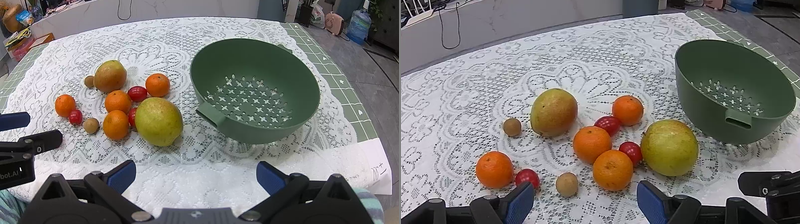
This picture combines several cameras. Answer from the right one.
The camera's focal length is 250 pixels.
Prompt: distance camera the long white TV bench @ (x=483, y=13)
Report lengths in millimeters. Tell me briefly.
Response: Roughly 1386 millimeters.

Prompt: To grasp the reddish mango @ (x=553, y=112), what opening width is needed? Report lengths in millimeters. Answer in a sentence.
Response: It's about 59 millimeters across.

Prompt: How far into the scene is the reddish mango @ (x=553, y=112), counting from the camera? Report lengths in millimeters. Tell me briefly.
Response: Estimated at 316 millimeters.

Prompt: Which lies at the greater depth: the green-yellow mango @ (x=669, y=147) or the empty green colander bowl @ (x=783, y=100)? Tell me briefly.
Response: the empty green colander bowl

